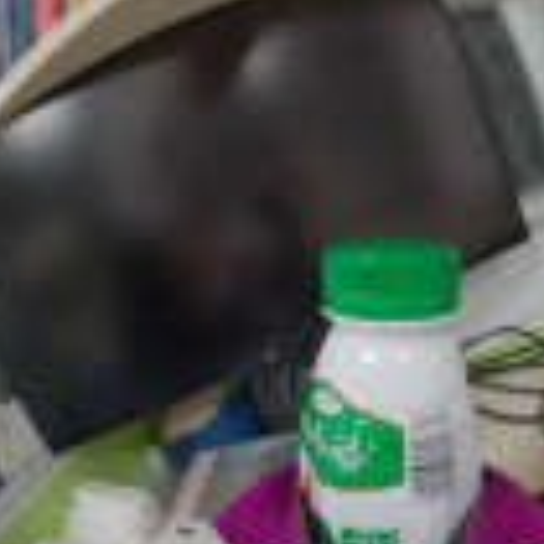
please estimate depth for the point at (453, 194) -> 15.6 inches
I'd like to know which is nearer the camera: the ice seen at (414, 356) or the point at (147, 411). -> can't see any ice
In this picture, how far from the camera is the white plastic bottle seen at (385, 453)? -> 3.8 inches
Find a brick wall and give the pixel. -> no brick wall in view
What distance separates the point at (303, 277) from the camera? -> 16.1 inches
